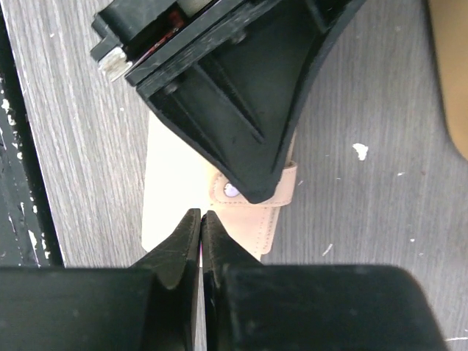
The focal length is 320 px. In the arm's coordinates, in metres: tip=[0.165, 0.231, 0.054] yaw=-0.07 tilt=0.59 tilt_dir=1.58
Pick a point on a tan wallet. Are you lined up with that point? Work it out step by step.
Tan wallet: pixel (187, 185)
Going straight down, the gripper lands at: (202, 200)
Gap right in the picture: about -0.009 m
Gap up in the picture: about 0.008 m
Picture right, in the arm's axes = (cos(yaw), sin(yaw)) = (cos(-0.07), sin(-0.07)) = (0.998, -0.070)
Picture up, in the arm's axes = (-sin(yaw), cos(yaw)) = (0.070, 0.998)
Move = gap right * picture right + gap up * picture up = -0.009 * (0.998, -0.070) + 0.008 * (0.070, 0.998) = (-0.008, 0.009) m
New position = tip + move = (0.165, 0.231) + (-0.008, 0.009) = (0.157, 0.240) m
Length of the move = sqrt((-0.008)^2 + 0.009^2) = 0.012 m
Lined up (within 0.02 m)? 0.012 < 0.02, so yes
